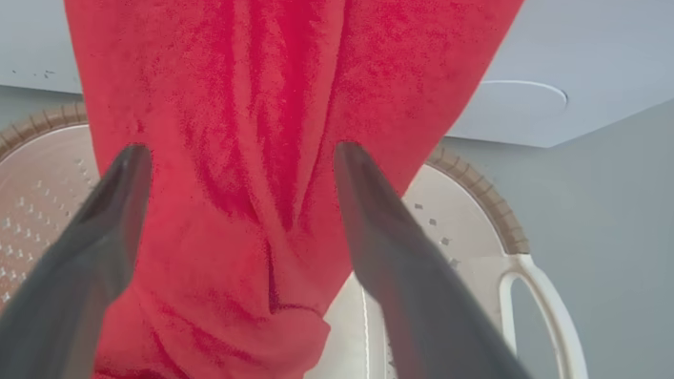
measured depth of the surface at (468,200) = 27.8 cm
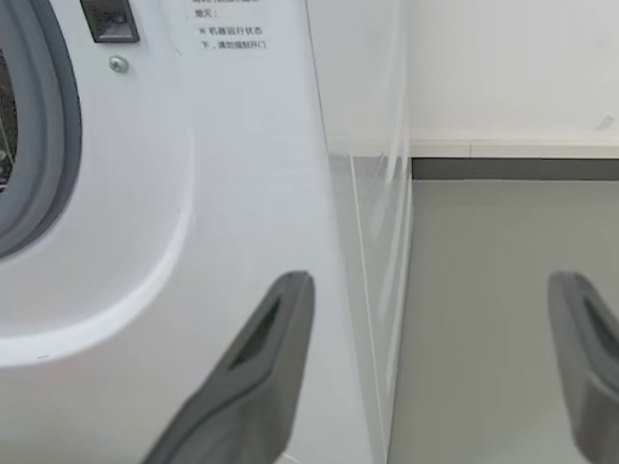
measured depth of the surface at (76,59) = 32.9 cm
